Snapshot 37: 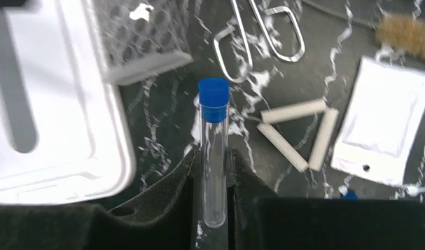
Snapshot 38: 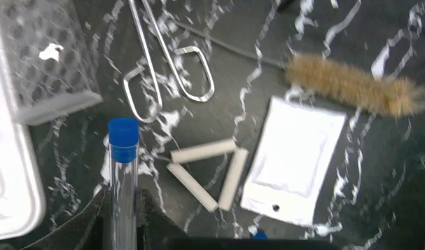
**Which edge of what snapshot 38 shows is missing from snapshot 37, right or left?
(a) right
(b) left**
(a) right

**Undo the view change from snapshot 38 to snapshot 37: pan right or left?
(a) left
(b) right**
(b) right

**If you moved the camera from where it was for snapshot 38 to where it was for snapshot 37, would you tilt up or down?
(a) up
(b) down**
(b) down

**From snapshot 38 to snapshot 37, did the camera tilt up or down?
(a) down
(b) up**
(a) down

